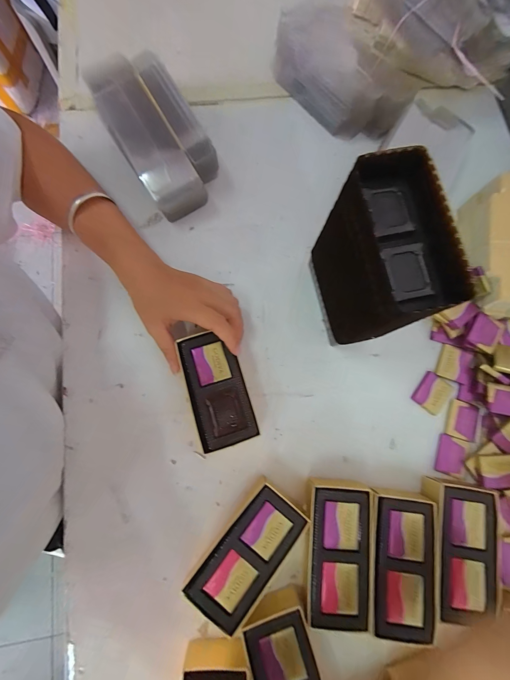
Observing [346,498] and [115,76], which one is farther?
[115,76]

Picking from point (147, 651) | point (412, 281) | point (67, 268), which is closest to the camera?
point (412, 281)

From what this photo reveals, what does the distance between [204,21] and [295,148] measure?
1.637ft

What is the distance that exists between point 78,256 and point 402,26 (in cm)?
49.4

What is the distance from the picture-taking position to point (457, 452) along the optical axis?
30.0 centimetres

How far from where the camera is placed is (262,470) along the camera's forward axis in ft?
0.948

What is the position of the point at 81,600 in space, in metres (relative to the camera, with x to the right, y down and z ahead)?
(-0.162, 0.244, 0.261)

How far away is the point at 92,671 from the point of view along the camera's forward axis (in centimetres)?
25.1

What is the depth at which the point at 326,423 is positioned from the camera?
304mm

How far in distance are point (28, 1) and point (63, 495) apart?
1190 mm

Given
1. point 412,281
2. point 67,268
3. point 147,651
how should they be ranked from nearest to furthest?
point 412,281 < point 147,651 < point 67,268

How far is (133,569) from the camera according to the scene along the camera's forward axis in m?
0.269

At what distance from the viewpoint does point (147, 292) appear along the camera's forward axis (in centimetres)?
28.3

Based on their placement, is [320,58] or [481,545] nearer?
[481,545]

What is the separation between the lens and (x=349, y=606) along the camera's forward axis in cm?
24.4

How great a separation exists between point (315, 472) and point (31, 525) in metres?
0.250

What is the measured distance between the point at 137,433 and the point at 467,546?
33.5 cm

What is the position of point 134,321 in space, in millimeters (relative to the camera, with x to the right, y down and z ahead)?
(-137, -20, 315)

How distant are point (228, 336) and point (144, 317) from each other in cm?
9.4

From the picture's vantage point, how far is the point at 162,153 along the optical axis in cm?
31.4

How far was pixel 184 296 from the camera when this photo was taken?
0.895 feet

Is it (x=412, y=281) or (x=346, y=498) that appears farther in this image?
(x=346, y=498)

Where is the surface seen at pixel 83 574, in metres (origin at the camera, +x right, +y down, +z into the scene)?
(-0.164, 0.224, 0.266)
